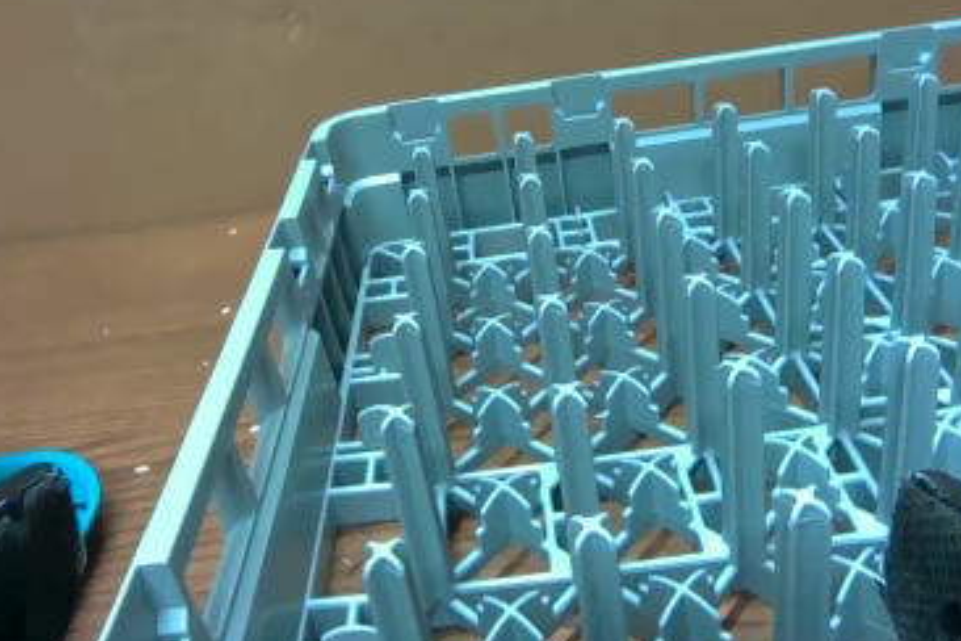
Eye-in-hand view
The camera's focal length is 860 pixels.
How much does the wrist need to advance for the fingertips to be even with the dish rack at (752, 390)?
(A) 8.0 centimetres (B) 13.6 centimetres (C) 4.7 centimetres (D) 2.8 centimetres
B
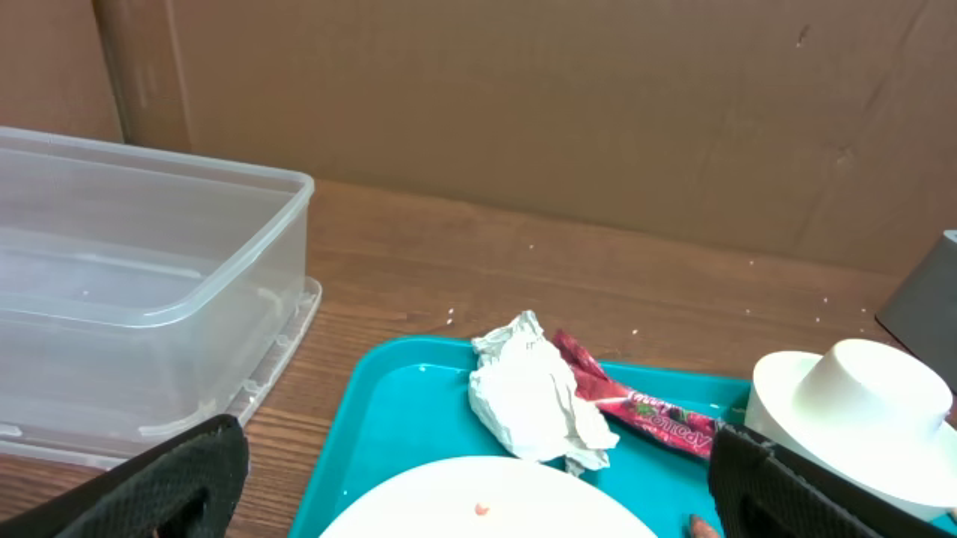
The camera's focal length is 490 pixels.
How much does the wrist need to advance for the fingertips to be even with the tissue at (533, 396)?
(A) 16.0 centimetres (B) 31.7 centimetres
A
